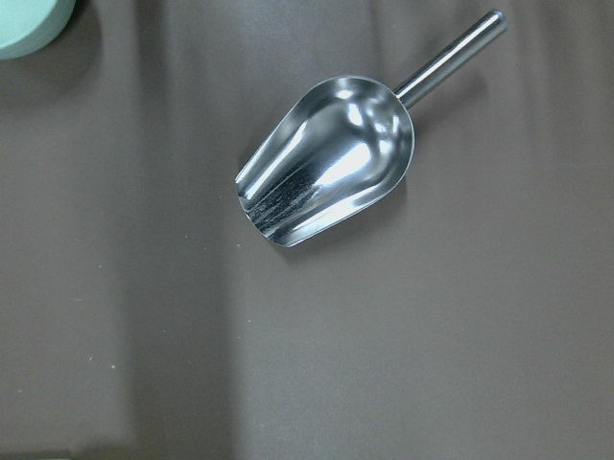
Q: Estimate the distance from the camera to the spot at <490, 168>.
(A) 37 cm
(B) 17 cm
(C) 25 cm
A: A
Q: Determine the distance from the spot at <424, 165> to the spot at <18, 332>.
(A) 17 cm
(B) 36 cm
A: B
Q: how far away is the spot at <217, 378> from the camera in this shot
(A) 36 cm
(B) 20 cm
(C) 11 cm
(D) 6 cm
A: A
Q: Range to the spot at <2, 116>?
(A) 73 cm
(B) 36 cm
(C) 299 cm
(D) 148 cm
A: B
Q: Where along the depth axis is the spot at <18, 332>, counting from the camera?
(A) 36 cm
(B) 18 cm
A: A
